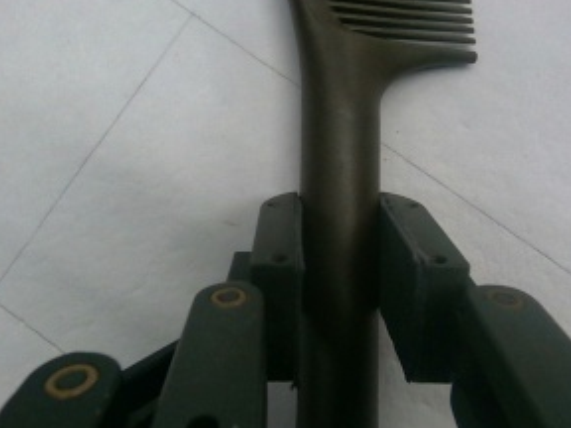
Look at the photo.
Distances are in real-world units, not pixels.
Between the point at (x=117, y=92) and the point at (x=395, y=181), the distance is 3 inches.
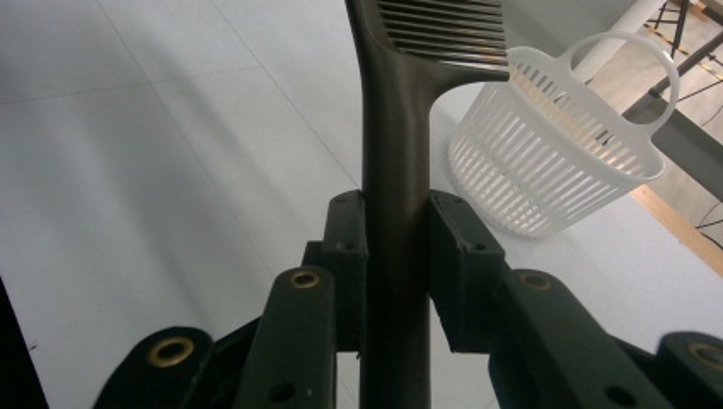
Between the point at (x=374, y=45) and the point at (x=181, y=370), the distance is 3 inches.
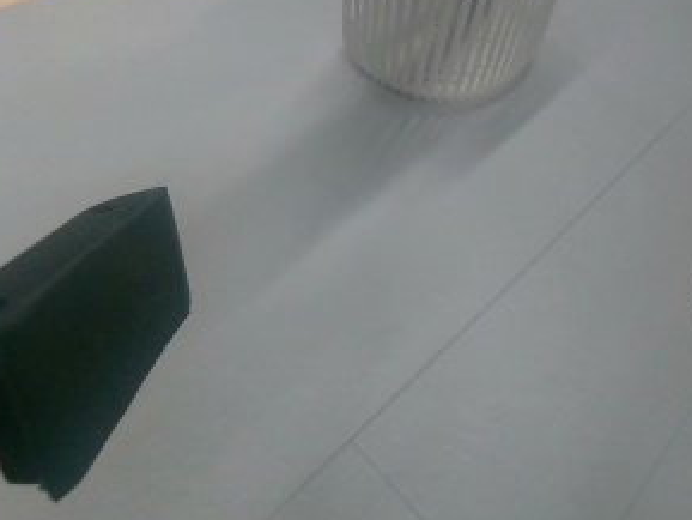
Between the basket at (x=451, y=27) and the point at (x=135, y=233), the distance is 8 inches.
